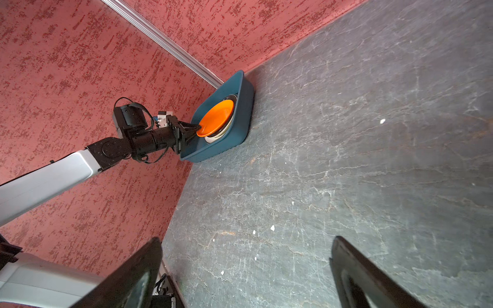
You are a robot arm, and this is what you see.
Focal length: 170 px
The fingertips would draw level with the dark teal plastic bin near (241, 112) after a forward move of 16.3in.
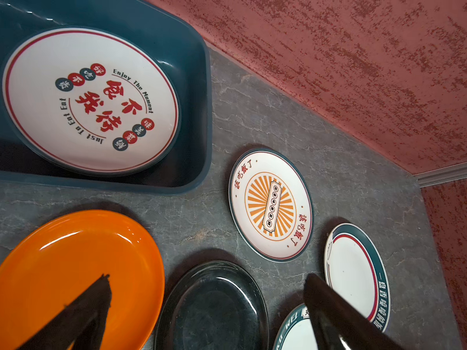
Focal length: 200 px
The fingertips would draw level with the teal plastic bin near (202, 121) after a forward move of 8.0in.
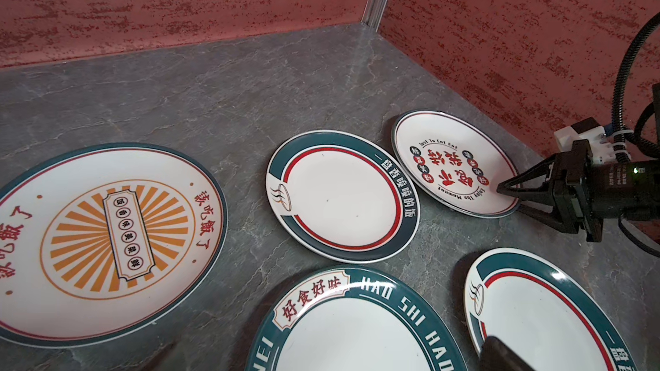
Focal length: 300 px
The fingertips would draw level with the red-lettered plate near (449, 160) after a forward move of 14.1in.
